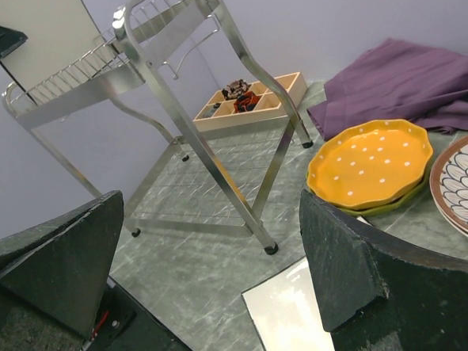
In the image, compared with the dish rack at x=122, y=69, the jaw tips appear lower.
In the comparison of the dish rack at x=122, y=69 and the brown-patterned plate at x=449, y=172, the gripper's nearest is the dish rack.
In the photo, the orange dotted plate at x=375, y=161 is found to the right of the gripper.
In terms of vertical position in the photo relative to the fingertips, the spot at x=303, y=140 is further up.
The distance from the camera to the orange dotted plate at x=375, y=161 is 509 mm.
